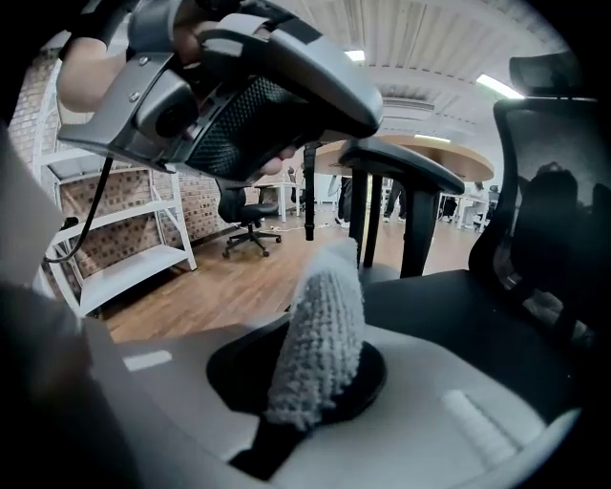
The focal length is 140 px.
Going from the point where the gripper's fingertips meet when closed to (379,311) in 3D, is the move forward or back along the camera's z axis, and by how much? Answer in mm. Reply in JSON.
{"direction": "forward", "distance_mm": 25}

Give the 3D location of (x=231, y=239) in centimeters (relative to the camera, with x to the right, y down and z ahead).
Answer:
(-87.9, -3.3, 164.4)

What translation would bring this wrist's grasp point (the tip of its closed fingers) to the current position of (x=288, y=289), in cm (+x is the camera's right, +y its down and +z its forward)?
(-9.0, 25.6, 79.0)

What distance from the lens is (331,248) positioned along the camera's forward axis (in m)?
0.107

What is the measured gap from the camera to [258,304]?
767 mm

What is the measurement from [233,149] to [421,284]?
0.856ft

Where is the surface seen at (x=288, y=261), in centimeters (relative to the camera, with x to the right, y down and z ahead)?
(-13.4, 17.2, 126.9)

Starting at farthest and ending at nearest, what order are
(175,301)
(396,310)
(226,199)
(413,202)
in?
(226,199)
(175,301)
(413,202)
(396,310)

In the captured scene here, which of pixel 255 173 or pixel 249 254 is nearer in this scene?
pixel 255 173

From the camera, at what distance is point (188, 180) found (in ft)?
4.589

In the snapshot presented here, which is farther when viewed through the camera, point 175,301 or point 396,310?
point 175,301

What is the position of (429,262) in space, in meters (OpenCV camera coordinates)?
(1.218, 0.197, 1.134)

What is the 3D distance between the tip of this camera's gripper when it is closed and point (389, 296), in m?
0.119

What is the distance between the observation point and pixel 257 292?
2.836 feet

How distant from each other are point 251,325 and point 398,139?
0.444m

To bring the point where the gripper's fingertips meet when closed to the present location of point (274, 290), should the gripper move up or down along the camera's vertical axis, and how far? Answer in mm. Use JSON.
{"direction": "down", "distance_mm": 259}

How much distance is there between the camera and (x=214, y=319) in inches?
25.06

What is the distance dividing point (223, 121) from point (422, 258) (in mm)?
321

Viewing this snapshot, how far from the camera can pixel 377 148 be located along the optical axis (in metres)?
0.125

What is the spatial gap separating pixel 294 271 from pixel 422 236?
0.969 m

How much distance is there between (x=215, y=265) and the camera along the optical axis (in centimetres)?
119.1

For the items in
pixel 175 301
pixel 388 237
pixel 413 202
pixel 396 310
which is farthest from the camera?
pixel 388 237

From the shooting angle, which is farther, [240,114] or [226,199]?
[226,199]

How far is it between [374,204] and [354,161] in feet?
3.011

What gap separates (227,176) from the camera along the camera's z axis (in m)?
0.084

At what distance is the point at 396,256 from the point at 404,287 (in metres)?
1.404

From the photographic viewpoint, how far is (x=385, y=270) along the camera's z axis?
103.0 cm
